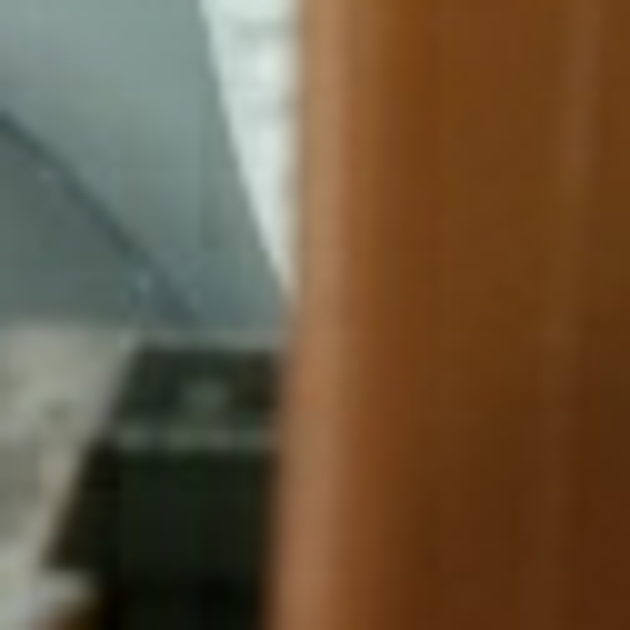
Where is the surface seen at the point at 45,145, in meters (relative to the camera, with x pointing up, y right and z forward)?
(0.028, -0.044, 0.253)

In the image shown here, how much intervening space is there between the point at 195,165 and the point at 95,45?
0.087 ft

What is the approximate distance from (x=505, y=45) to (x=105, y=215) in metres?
0.21

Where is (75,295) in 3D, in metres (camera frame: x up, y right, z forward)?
(0.003, -0.039, 0.254)

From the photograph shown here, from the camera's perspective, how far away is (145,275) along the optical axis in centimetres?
24.1

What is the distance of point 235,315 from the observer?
0.23m

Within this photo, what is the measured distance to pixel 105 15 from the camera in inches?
9.15

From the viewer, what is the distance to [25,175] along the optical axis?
25.6 cm

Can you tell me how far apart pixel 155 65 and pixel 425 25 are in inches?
7.69

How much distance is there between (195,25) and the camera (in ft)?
0.72

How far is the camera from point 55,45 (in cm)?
24.3

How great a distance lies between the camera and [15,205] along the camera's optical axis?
0.852 ft

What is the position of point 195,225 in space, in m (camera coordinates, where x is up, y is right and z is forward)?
(0.014, -0.018, 0.230)

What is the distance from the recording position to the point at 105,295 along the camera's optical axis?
249mm

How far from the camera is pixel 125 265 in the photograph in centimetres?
24.4

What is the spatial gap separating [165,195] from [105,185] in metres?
0.01
